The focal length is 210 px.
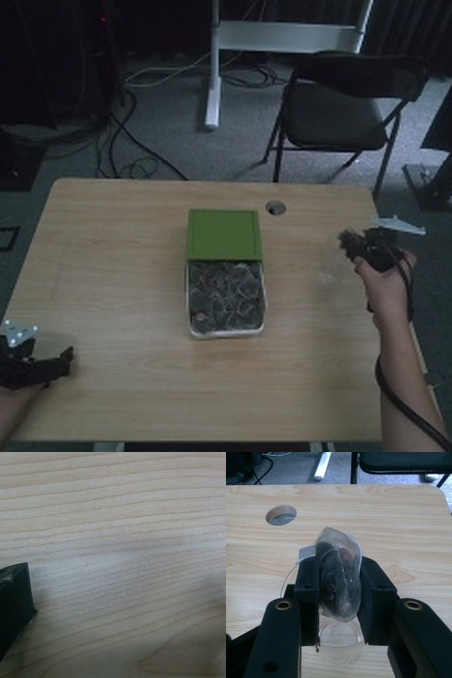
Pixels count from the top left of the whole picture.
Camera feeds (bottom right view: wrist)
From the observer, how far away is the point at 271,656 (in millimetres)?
48

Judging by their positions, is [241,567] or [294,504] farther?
[294,504]

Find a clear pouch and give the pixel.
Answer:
[337,577]

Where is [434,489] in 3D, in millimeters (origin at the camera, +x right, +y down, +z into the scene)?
(151, -121, 344)

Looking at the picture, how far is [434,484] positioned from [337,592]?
1.417 m

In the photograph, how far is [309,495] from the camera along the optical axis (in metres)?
0.347

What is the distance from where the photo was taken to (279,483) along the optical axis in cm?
146.0

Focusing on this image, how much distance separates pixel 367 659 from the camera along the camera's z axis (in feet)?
0.630

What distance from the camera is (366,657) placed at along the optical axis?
0.193 metres

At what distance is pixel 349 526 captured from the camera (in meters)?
0.299

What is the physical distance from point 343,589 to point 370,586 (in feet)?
0.048

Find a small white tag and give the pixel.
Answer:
(306, 552)

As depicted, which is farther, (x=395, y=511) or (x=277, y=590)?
(x=395, y=511)

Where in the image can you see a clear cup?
(340,638)

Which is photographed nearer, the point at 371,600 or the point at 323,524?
the point at 371,600

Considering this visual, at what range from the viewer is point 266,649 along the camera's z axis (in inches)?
1.99

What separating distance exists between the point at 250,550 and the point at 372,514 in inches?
7.32

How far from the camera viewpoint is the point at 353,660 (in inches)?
7.54

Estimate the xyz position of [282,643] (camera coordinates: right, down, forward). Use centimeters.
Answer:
(-1.5, 2.1, 5.3)

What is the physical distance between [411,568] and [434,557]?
0.110 feet
